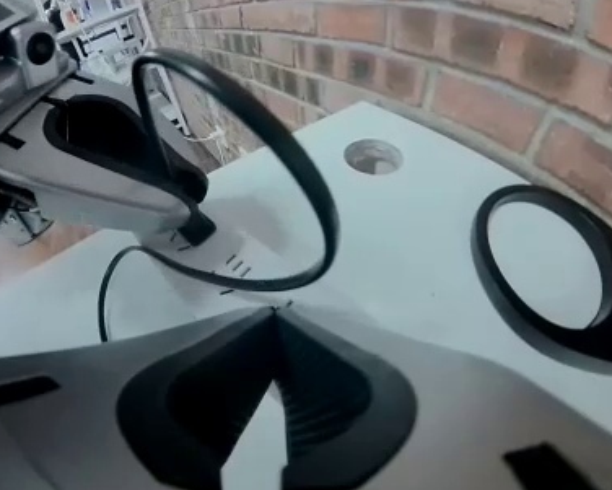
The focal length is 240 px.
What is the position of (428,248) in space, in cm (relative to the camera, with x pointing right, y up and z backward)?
(8.7, -0.5, -17.0)

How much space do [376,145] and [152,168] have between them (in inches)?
8.59

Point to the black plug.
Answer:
(186, 228)

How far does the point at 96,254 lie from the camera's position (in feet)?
0.574

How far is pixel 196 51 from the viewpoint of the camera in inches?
25.51

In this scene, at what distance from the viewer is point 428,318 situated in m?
0.145

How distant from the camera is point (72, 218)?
84 millimetres

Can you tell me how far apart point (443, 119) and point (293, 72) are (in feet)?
0.907

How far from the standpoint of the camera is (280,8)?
0.279 meters

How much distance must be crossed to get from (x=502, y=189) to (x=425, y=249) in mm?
94

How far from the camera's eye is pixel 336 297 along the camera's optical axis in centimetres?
15.7

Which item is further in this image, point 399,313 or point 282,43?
point 282,43

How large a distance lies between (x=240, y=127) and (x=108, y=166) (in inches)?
29.03

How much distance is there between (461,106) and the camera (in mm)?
207

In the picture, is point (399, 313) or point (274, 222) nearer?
point (399, 313)

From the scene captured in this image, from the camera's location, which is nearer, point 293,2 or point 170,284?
point 170,284

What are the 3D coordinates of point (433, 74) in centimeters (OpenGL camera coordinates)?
(14.0, 16.9, -20.4)

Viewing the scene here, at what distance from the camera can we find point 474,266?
159mm
